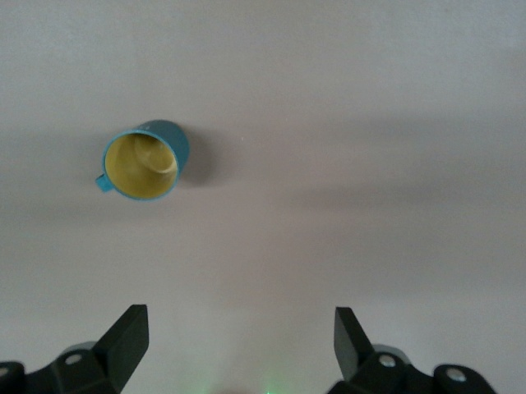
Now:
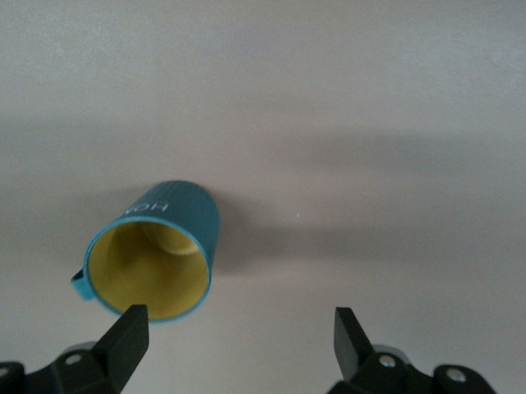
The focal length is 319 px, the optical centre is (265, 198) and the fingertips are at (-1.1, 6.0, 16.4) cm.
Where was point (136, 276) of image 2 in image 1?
[135, 177]
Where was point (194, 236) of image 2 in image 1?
[173, 149]
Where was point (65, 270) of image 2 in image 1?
[83, 184]
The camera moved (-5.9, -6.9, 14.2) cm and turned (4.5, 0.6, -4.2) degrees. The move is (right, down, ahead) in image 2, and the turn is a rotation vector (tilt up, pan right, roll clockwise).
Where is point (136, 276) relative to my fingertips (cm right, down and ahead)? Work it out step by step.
Same point in image 1: (135, 177)
Lens distortion: small
Corrected for the turn = (135, 177) rotated by (-4.5, -0.6, 4.2) degrees = (132, 192)
Parallax in y = 192 − 276 = -84 px
Pixels from centre = 192 − 198 = -6 px
Depth = (focal length × move down − pixels from centre × move ahead) ÷ parallax = (319 × (-6.9) − (-6) × 14.2) ÷ (-84) = (-2201.1 − (-85.2)) ÷ (-84) = -2115.9 ÷ (-84) = 25.2 cm
Right of the camera = (x − centre x) × depth ÷ focal length = (136 − 265) × 25.2 ÷ 319 = -10.2 cm
Down from the camera = (y − centre y) × depth ÷ focal length = (276 − 198) × 25.2 ÷ 319 = 6.2 cm
Offset = (right, down, depth) − fingertips = (-10.2, 6.2, 25.2) − (-1.1, 6.0, 16.4) = (-9.1, 0.2, 8.8) cm
Would the fingertips close on that exact spot? no
